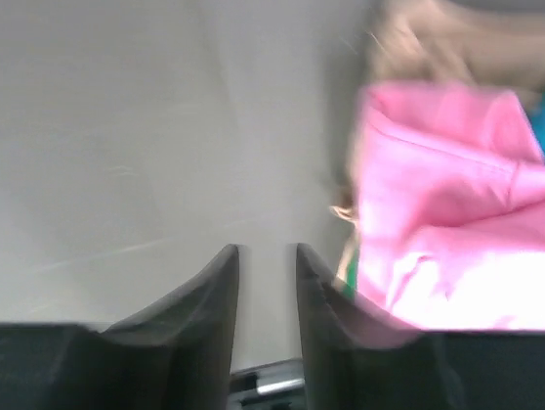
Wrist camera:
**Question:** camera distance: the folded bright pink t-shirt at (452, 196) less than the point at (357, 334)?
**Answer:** No

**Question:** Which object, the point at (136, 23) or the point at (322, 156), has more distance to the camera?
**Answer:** point at (322, 156)

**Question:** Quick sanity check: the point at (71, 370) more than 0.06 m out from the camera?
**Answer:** No

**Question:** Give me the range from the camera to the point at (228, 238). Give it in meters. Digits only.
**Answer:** 0.262

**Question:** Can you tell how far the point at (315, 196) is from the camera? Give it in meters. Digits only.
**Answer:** 0.248

